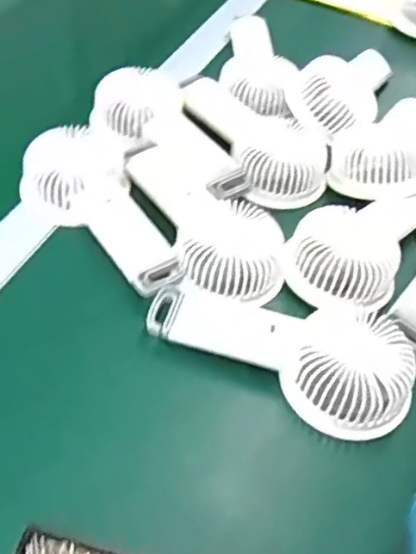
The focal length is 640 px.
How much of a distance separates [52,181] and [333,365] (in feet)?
0.854

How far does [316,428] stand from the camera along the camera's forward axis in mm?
426

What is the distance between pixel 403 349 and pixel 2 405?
0.305 metres

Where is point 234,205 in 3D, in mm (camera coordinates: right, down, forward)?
(21, -57, 504)

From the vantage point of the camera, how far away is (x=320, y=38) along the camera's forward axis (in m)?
0.795

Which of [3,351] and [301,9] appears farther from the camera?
[301,9]

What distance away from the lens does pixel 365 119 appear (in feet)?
1.934

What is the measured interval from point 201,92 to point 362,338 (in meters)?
0.317

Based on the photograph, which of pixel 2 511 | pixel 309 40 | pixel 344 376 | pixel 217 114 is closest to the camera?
pixel 344 376

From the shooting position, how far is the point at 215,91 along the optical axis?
620 millimetres

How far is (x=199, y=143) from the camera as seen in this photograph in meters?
0.560

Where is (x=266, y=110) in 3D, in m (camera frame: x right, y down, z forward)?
(0.055, -0.157, 0.593)

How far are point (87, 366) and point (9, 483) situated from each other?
10.8 cm

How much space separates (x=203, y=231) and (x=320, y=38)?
435mm

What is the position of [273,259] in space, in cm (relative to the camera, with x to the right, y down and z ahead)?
(5.0, -1.4, 49.3)

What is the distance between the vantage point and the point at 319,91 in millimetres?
583

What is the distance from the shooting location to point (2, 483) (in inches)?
18.98

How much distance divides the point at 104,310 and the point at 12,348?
8.4 centimetres

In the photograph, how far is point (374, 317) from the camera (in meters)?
0.445

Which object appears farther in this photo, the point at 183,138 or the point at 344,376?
the point at 183,138

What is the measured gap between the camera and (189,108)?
0.612 meters

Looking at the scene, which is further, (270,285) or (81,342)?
(81,342)

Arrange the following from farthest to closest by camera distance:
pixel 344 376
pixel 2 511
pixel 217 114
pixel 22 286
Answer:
1. pixel 217 114
2. pixel 22 286
3. pixel 2 511
4. pixel 344 376
